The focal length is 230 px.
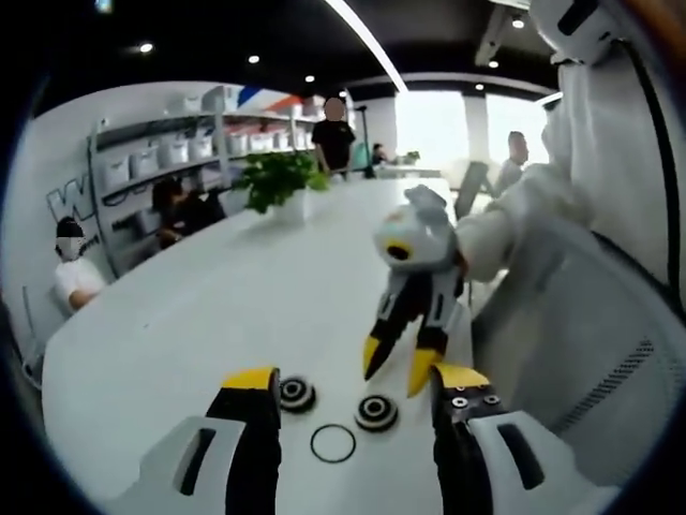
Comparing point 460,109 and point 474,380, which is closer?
point 474,380

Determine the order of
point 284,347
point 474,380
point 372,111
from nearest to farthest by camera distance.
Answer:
point 474,380, point 284,347, point 372,111

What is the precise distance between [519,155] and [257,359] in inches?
69.04

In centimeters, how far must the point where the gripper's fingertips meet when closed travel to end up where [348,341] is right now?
18.5

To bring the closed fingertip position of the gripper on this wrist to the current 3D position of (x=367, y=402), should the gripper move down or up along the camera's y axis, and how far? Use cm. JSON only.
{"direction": "down", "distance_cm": 7.7}

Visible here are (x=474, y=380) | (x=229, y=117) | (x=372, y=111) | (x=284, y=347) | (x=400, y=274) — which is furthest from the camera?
(x=372, y=111)

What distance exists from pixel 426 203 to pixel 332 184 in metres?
1.734

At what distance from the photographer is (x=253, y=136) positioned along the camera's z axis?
2418mm

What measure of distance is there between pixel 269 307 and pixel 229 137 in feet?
8.413

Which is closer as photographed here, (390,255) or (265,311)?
(390,255)

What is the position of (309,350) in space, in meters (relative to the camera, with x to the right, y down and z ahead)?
(-0.055, 0.117, 0.285)

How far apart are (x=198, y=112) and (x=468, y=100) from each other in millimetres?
4929

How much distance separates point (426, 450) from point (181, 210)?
177.9cm

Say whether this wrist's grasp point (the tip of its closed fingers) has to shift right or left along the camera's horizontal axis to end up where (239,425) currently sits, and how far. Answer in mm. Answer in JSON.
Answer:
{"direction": "left", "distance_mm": 42}

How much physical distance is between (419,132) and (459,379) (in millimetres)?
5271

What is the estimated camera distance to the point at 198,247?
75.3 cm

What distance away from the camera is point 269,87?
274.8cm

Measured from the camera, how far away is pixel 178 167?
1503 millimetres

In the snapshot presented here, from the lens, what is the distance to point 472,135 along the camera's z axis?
3.817 metres

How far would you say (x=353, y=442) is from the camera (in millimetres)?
167

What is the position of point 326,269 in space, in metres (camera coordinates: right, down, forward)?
(-0.052, 0.015, 0.486)

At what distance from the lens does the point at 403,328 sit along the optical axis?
0.818 ft

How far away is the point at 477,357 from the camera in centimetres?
25.3

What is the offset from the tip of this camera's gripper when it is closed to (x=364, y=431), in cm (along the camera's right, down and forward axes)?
(1.0, 10.6, 6.1)

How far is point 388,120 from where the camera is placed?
172.62 inches

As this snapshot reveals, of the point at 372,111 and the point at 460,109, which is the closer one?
the point at 460,109

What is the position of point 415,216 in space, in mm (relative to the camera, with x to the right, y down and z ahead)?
(59, -42, 198)
